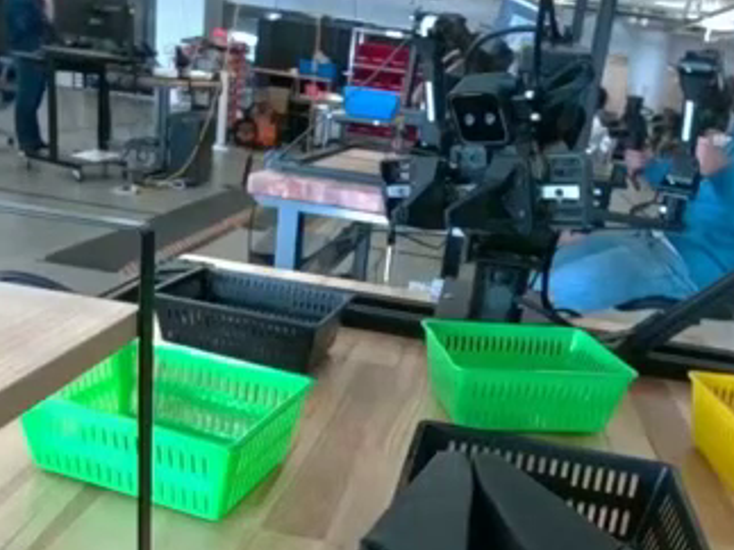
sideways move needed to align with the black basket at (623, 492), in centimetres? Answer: right: 12.3
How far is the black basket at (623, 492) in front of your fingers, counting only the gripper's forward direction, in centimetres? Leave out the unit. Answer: 31.9
